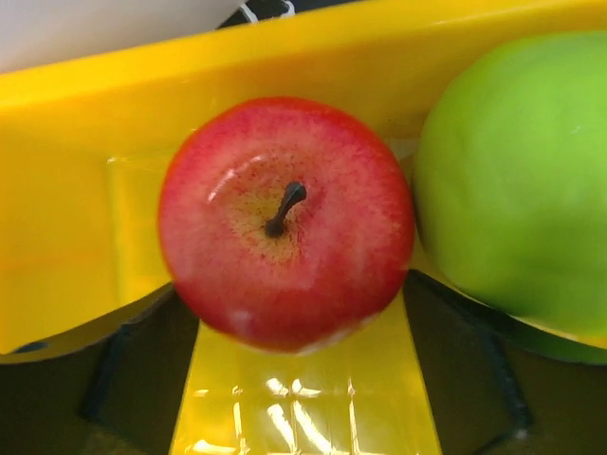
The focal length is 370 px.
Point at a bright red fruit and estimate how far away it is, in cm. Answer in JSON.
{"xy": [287, 286], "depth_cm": 9.4}
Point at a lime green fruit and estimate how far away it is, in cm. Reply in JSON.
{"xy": [510, 168], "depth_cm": 8.9}
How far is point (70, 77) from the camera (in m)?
0.12
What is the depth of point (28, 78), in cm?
12.3
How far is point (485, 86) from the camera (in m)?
0.10
